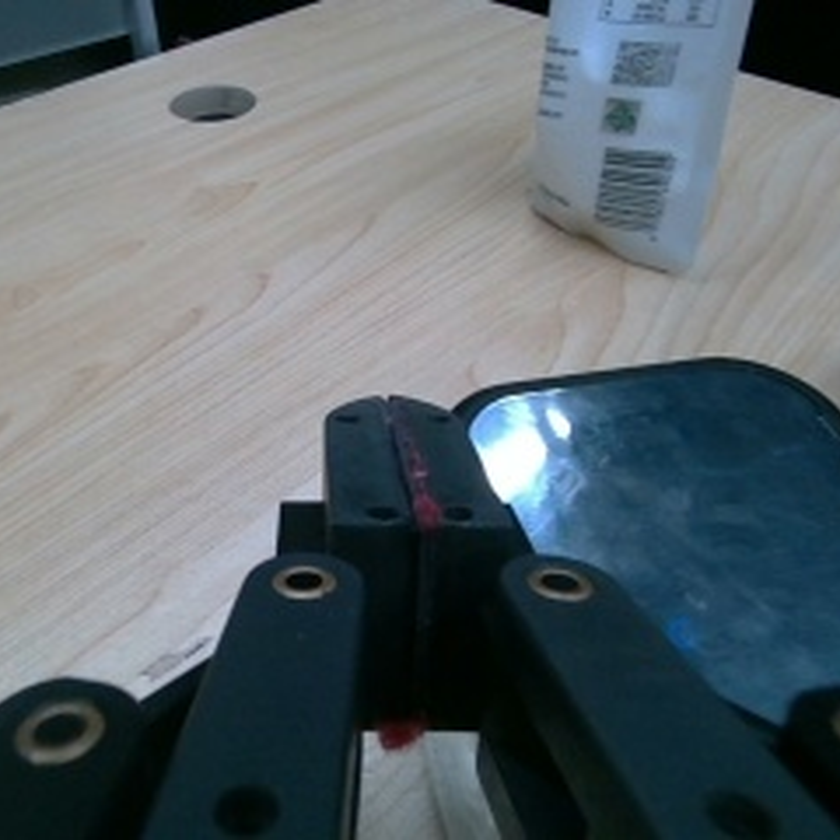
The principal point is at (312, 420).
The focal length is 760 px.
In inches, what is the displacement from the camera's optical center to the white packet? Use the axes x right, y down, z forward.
(4.6, -5.1, 10.6)
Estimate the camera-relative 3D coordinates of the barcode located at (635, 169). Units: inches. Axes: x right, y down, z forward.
(4.9, -3.8, 11.4)
